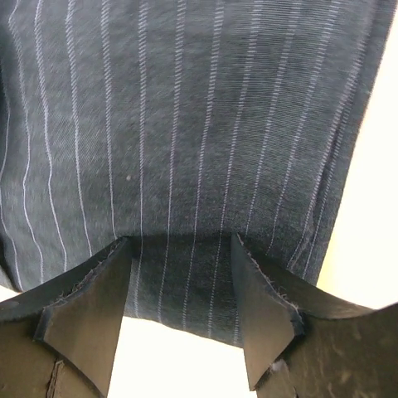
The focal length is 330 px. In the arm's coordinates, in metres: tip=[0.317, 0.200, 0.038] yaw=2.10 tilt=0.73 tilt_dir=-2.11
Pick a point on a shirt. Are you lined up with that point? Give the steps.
Shirt: pixel (175, 108)
Where the gripper would land if it went straight down: (180, 243)
Offset right in the image ≈ 0.003 m
Offset up in the image ≈ 0.059 m
Image right, in the arm's axes = (cos(yaw), sin(yaw)) = (cos(2.10), sin(2.10)) = (-0.505, 0.863)
Image up, in the arm's axes = (-sin(yaw), cos(yaw)) = (-0.863, -0.505)
Move = offset right × image right + offset up × image up = 0.003 × (-0.505, 0.863) + 0.059 × (-0.863, -0.505) = (-0.052, -0.027) m
Target = tip + move = (0.317, 0.200) + (-0.052, -0.027) = (0.265, 0.173) m
Length of the move = √((-0.052)² + (-0.027)²) = 0.059 m
Lined up (within 0.02 m)? 0.059 ≥ 0.02, so no
